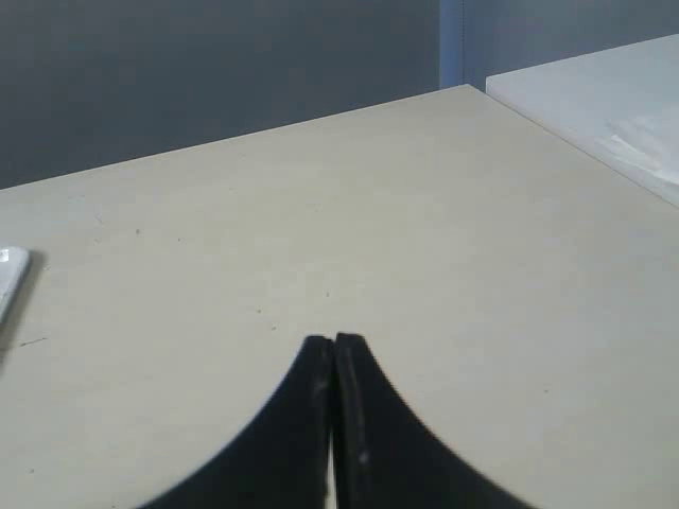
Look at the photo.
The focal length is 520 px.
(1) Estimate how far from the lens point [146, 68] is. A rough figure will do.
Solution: Looks like 0.78 m.
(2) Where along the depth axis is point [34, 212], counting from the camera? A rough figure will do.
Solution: 0.56 m or so.
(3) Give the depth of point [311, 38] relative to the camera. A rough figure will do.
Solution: Roughly 0.84 m.
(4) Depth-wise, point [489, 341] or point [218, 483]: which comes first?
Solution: Closer: point [218, 483]
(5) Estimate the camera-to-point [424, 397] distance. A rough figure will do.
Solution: Maybe 0.31 m.
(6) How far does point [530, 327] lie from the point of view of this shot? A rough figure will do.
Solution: It's about 0.35 m away.
